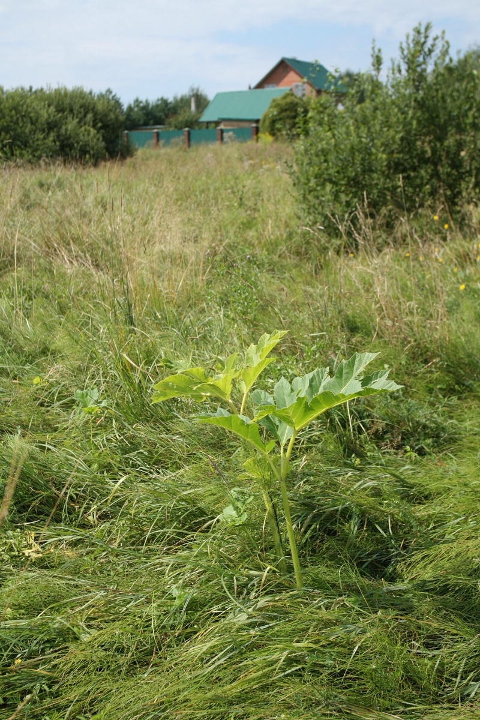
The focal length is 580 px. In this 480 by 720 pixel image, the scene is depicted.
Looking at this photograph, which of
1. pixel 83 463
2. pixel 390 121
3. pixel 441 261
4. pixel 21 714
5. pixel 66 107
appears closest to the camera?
pixel 21 714

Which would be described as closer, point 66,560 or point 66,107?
point 66,560

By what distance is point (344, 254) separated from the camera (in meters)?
5.79

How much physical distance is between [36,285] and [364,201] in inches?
133

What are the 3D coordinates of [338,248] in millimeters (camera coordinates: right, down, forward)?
(1000, -1127, 5867)

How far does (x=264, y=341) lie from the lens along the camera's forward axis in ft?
6.03

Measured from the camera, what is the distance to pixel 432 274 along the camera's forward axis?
4.36 m

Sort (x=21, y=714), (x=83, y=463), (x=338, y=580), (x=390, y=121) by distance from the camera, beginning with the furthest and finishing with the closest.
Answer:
1. (x=390, y=121)
2. (x=83, y=463)
3. (x=338, y=580)
4. (x=21, y=714)

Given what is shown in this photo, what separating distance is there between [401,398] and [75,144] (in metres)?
12.2

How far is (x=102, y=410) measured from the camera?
2.88 metres

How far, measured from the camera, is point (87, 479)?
245cm

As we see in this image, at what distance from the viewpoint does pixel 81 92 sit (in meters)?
14.4

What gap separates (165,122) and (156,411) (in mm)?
41170

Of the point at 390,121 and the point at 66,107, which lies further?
the point at 66,107

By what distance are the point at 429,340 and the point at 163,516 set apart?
215 centimetres

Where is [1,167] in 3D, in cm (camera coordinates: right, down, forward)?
(-347, -280, 842)

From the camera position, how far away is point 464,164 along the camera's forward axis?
6000 millimetres

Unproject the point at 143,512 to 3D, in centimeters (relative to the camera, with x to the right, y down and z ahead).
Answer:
(-37, 59, 226)

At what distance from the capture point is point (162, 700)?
1484mm

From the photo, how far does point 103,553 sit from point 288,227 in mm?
4971

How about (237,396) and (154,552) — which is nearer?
(154,552)

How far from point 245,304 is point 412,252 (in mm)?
2280

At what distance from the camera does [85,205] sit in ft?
19.4
